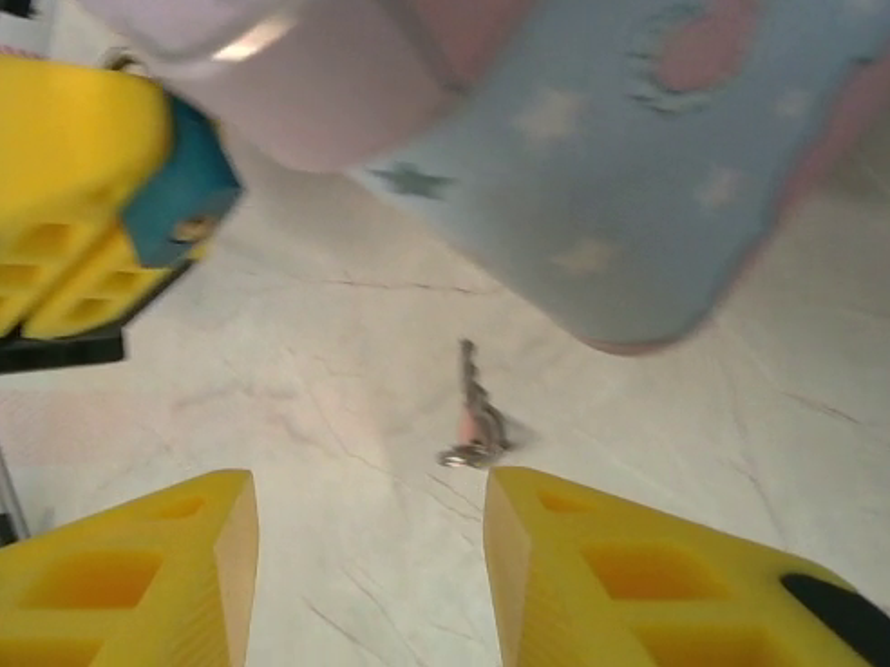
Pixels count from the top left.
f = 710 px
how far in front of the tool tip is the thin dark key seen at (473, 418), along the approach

In the gripper's forward direction, the gap from the tips to the thin dark key seen at (473, 418) measures 6.8 cm.

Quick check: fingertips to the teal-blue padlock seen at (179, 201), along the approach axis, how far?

The axial distance from the jaws to the teal-blue padlock seen at (179, 201) is 4.6 cm.

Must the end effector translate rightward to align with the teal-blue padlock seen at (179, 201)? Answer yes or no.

No

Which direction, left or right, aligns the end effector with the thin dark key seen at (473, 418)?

With the gripper as reference, the thin dark key seen at (473, 418) sits to the right.

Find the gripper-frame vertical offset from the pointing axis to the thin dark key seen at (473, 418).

The TCP, moving up or down in gripper coordinates to center on the thin dark key seen at (473, 418), needs to go 4.3 cm down.

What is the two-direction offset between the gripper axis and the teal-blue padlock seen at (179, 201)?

In the gripper's frame, pointing the fingers straight at the teal-blue padlock seen at (179, 201) calls for a shift of 3.3 cm to the left and 2.3 cm up.

